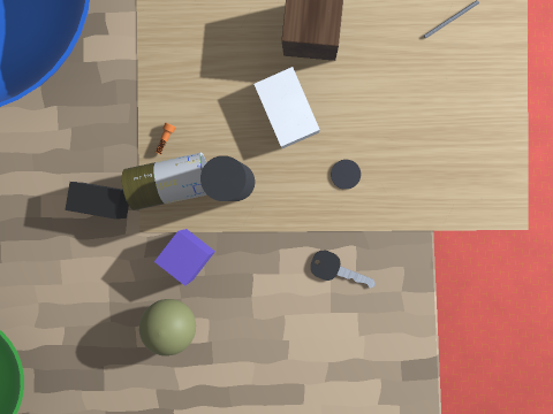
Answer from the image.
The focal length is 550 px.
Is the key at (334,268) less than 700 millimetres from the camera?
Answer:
yep
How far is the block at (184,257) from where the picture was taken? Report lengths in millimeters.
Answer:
409 millimetres
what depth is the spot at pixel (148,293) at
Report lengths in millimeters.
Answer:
441 millimetres
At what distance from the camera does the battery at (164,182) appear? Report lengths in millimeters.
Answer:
405 millimetres
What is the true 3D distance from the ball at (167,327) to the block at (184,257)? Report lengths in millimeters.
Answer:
52 millimetres
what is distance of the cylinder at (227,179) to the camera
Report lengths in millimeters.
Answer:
369 millimetres
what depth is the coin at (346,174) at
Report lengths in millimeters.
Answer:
429 millimetres
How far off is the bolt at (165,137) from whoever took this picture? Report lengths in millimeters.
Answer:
431 millimetres
